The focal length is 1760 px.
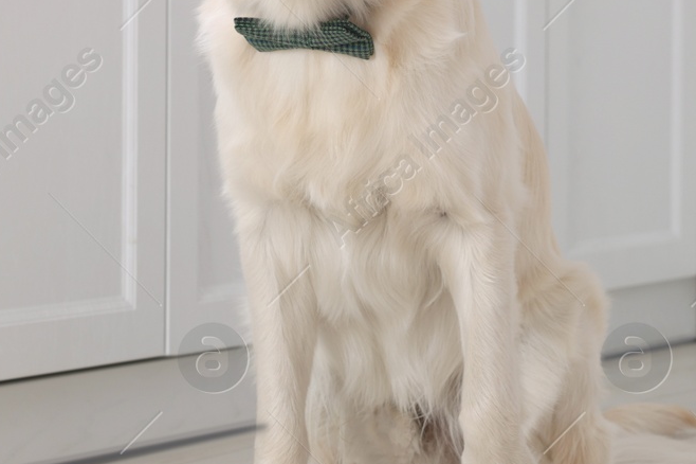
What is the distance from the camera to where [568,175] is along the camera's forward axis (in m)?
3.32

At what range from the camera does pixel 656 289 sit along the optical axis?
3.58m

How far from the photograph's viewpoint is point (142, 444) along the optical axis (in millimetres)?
2715

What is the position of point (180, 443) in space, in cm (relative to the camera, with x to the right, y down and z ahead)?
(-26, 33, 276)

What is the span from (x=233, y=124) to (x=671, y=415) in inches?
34.9

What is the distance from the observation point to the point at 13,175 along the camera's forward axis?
2.46 m

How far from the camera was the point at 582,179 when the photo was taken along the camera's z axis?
336cm

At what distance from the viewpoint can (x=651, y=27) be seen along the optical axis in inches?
137

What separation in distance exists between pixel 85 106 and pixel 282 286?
595 millimetres

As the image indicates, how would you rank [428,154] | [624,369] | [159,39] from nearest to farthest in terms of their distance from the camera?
[428,154], [159,39], [624,369]

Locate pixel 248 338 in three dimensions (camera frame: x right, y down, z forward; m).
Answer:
(-0.13, 0.13, 2.24)

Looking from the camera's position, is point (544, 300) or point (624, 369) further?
point (624, 369)

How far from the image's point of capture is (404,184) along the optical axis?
203cm

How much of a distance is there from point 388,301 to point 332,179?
18cm

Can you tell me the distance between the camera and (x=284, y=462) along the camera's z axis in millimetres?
2069

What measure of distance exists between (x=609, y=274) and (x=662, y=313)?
258mm

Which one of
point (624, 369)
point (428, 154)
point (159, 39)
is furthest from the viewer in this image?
point (624, 369)

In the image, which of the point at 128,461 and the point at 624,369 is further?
the point at 624,369

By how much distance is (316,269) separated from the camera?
2096mm

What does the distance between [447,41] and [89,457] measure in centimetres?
95

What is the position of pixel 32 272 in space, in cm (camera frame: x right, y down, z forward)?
(-44, 6, 250)

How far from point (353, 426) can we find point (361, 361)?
12 centimetres

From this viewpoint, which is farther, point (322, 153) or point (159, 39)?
point (159, 39)
